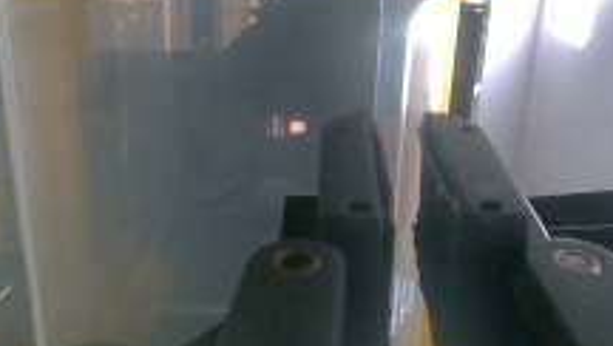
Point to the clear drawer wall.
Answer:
(168, 157)

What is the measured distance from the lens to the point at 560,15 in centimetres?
376.9

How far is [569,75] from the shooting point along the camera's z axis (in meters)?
3.658

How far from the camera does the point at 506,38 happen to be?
4055 mm

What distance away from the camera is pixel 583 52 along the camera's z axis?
11.615 ft

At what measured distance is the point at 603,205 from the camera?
1.649 metres

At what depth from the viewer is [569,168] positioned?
360.3 centimetres

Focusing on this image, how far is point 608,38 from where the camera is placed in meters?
3.317
